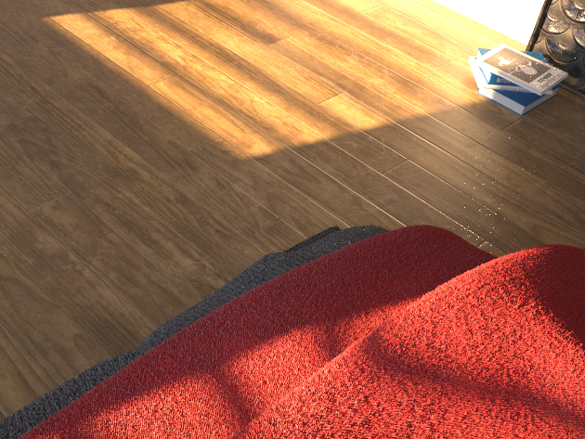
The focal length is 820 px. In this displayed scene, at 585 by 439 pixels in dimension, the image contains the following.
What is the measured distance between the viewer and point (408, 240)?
4.03 feet

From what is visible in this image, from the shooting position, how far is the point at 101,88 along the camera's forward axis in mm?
2300

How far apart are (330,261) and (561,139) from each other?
1.49 m

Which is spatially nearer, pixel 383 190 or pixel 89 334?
pixel 89 334

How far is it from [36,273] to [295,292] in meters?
0.87

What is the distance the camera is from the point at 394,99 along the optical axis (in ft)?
8.05

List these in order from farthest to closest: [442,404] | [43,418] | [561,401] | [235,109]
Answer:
[235,109] → [43,418] → [561,401] → [442,404]

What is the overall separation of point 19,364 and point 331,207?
33.2 inches

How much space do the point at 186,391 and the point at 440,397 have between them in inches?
10.9

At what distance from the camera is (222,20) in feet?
8.86

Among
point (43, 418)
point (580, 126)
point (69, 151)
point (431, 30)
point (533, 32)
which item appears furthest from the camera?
point (431, 30)

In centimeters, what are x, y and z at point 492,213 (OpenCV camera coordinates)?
(50, -2, 209)

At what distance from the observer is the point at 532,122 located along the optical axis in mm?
2453

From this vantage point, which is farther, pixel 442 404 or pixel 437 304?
pixel 437 304

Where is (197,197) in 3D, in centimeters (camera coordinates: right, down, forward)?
(-23, -5, 199)

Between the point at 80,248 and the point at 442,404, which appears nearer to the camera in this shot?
the point at 442,404

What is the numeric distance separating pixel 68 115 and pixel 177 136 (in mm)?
303

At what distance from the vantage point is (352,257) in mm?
1137

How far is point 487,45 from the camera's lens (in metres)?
2.80

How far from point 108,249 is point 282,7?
4.42ft

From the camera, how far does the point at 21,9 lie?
259 centimetres

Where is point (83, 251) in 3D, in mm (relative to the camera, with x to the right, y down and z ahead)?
(-462, 72, 1788)

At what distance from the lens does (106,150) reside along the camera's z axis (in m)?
2.08
